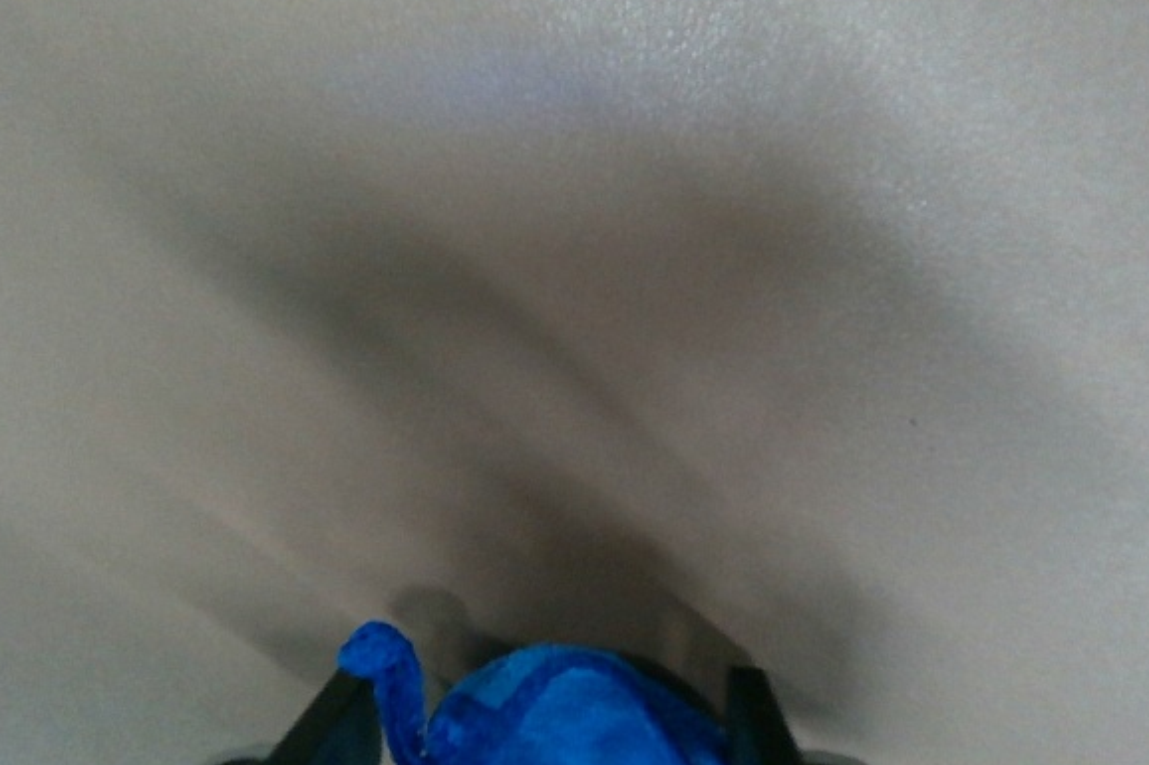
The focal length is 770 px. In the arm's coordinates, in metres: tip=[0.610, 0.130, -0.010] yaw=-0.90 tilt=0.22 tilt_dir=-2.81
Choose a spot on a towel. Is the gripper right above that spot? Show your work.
Towel: at (565, 764)
Spot straight below the gripper: (558, 698)
Gap right in the image ≈ 0.003 m
Gap up in the image ≈ -0.003 m
Image right, in the arm's axes = (cos(yaw), sin(yaw)) = (cos(-0.90), sin(-0.90)) = (0.622, -0.783)
Image up, in the arm's axes = (-sin(yaw), cos(yaw)) = (0.783, 0.622)
Move = gap right · image right + gap up · image up = 0.003 · (0.622, -0.783) + (-0.003) · (0.783, 0.622) = (0.000, -0.004) m
Goal = tip + move = (0.610, 0.130) + (0.000, -0.004) = (0.610, 0.126) m
Length of the move = √(0.000² + (-0.004)²) = 0.004 m
Lined up (within 0.02 m)? 0.004 < 0.02, so yes
